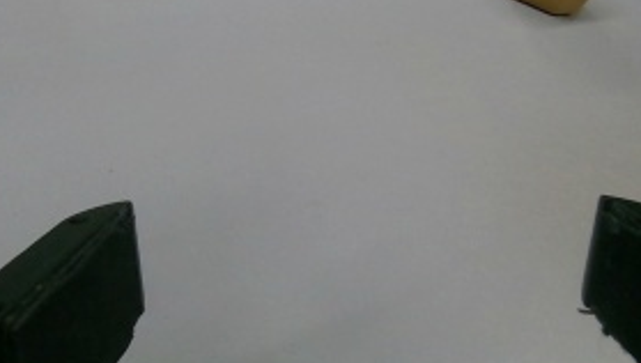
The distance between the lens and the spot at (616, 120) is 320 millimeters.
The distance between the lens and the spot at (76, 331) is 70 millimeters.
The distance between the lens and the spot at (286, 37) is 320 millimeters.
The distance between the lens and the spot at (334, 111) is 272 millimeters.
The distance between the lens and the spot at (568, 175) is 267 millimeters.
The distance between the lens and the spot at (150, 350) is 158 millimeters.
